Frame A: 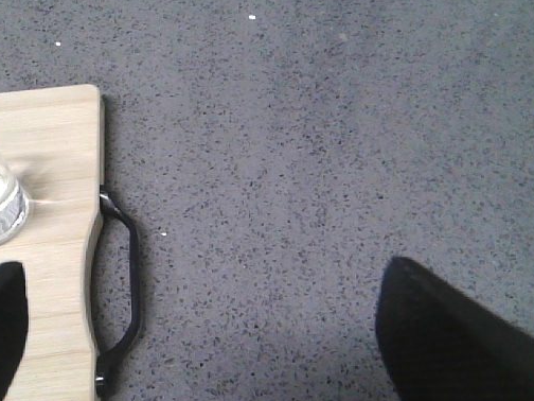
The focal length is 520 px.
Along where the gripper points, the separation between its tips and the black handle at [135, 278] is 13.9 centimetres.
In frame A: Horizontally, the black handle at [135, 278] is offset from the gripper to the left.
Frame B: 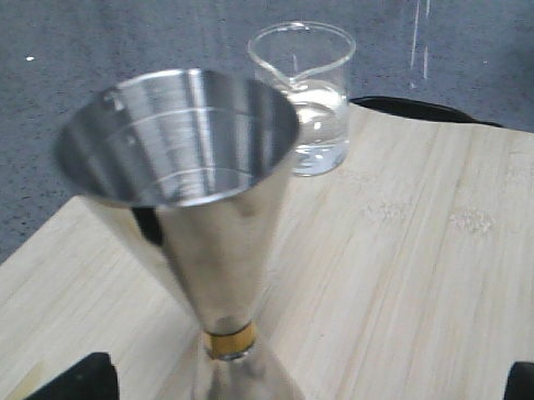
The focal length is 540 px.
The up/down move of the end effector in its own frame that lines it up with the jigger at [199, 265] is 3.0 centimetres up.
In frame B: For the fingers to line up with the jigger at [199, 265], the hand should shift 2.2 centimetres to the left.
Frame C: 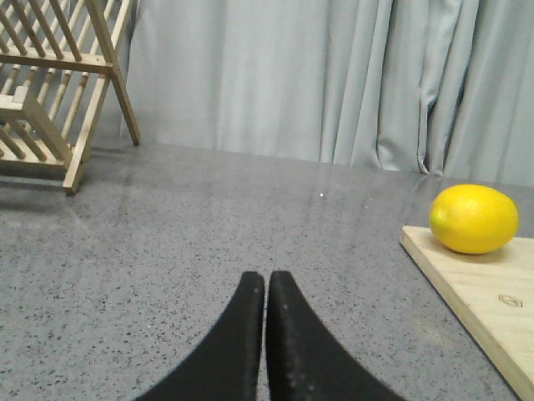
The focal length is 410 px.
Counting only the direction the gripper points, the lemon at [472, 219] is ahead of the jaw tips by 23.3 centimetres.
